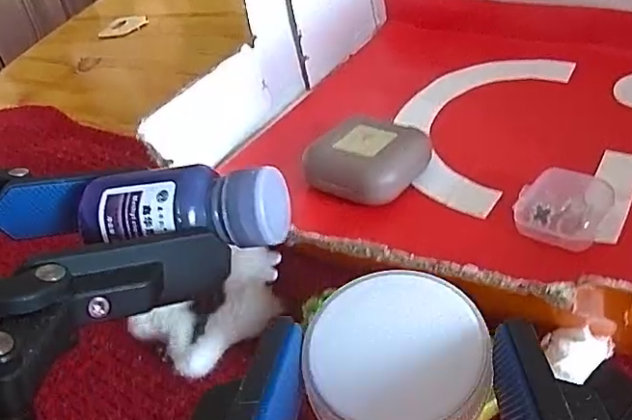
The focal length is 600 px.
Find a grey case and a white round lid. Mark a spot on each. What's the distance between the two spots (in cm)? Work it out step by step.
Grey case: at (367, 157), depth ≈ 25.0 cm
White round lid: at (396, 369), depth ≈ 11.2 cm
Gap across the image ≈ 4.9 cm
Depth gap = 25.0 - 11.2 = 13.8 cm
Straight-line distance = √(gap across the image² + depth gap²) = √(4.9² + 13.8²) = 14.6 cm
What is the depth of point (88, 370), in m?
0.208
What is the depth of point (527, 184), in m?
0.237
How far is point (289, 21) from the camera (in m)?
0.326
